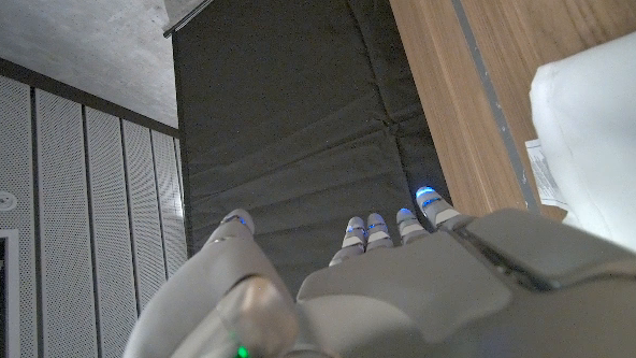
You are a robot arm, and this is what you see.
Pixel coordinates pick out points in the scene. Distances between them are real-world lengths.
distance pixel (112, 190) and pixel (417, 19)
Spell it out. Sixty-four inches.
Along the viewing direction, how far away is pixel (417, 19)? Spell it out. Seventeen inches.
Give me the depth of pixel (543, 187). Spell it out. Seven inches.
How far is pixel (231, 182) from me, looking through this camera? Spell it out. Thirty-two inches.
